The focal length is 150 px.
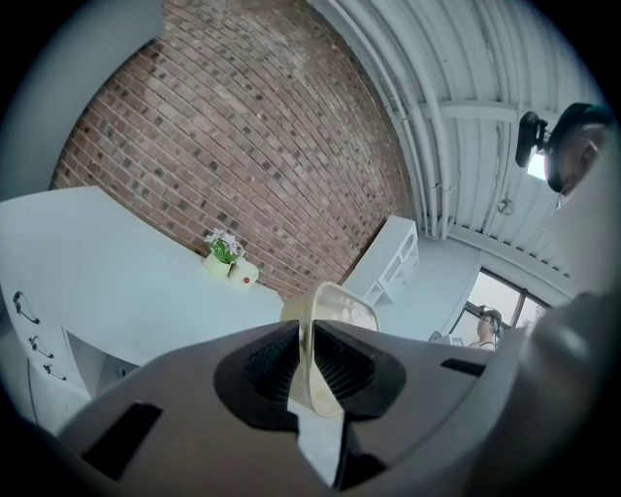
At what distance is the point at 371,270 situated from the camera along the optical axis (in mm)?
1149

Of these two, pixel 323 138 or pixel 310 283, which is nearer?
pixel 323 138

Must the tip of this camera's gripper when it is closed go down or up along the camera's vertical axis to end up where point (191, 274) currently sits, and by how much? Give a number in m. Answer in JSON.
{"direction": "down", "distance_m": 0.044}

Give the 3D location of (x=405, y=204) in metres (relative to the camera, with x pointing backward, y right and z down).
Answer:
(-1.489, 1.131, -0.523)

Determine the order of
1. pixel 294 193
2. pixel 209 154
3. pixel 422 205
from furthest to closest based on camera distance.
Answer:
pixel 422 205 → pixel 294 193 → pixel 209 154

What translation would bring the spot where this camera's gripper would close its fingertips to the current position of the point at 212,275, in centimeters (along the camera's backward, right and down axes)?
(-46.2, -42.9, 6.1)

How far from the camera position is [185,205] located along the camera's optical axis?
0.524m

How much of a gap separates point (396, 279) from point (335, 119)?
1.492 metres

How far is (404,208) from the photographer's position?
1506mm

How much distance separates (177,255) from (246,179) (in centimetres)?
46.0

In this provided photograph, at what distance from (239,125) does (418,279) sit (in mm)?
2369

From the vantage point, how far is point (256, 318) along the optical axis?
559 mm

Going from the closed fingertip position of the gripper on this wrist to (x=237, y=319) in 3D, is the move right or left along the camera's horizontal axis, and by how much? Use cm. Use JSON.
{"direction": "left", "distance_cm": 26.5}

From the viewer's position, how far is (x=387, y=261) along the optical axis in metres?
1.102

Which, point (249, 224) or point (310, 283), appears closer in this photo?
point (249, 224)

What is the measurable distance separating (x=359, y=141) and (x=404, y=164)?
739mm

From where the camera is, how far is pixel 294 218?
84.2 cm

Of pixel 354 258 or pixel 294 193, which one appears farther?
pixel 354 258

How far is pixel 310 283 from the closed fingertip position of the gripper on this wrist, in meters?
1.041

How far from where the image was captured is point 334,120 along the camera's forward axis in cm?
70.7

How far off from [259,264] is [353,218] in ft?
2.522

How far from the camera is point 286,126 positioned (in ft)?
1.992

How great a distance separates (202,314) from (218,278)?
24.0cm

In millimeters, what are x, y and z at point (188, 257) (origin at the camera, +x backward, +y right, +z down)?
(-538, -522, 38)

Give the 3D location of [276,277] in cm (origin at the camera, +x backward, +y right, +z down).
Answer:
(-93.5, -20.9, 18.4)

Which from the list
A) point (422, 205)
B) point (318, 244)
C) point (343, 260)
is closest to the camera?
point (318, 244)

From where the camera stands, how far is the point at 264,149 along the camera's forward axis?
0.609 m
